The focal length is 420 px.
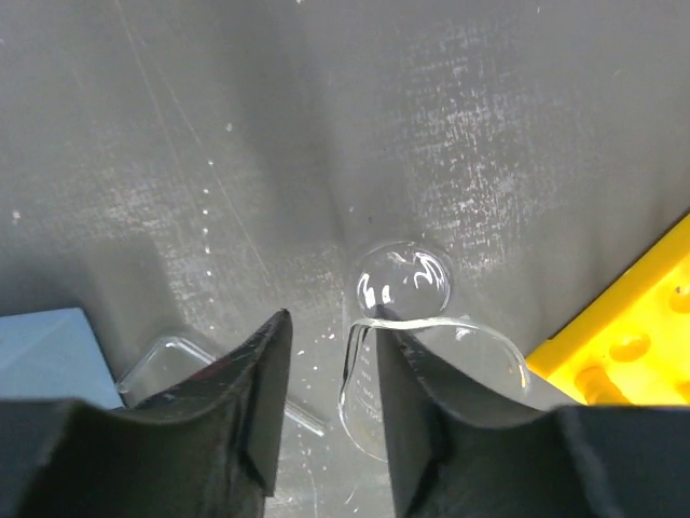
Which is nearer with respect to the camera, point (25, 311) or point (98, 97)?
point (98, 97)

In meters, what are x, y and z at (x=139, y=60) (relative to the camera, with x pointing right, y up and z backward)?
(-0.073, 0.072, -0.149)

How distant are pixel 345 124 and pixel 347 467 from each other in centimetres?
18.4

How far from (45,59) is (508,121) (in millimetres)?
170

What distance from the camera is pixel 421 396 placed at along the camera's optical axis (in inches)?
3.08

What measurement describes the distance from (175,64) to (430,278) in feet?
0.431

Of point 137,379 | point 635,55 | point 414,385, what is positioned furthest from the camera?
point 137,379

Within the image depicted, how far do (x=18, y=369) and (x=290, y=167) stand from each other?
125 mm

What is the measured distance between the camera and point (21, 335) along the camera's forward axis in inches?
6.75

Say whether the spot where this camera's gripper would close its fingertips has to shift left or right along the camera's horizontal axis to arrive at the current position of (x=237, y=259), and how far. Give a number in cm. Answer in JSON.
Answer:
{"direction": "left", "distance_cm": 4.2}

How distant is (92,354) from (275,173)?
119mm

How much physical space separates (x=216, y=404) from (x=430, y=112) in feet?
0.427

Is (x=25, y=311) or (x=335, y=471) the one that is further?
(x=335, y=471)

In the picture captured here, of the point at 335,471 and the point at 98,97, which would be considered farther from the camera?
the point at 335,471

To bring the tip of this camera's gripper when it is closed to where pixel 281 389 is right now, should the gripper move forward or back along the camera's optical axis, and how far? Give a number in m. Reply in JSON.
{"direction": "back", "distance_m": 0.027}

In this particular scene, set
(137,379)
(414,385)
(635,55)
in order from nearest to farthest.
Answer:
1. (414,385)
2. (635,55)
3. (137,379)

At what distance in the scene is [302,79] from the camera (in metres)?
0.153

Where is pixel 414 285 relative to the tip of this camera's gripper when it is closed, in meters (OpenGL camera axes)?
(0.035, 0.010, -0.039)

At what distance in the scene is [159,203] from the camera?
0.171m

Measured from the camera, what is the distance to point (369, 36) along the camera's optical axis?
147 mm

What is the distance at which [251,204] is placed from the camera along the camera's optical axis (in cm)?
17.2

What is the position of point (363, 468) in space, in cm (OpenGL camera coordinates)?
(1.1, -11.6, -23.7)

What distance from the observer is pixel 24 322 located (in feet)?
0.598

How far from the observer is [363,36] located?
0.147 meters

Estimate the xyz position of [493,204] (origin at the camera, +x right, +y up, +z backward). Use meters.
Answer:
(0.061, 0.024, -0.173)

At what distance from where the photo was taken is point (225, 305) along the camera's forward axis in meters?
0.191

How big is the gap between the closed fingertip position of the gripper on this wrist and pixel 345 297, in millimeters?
42
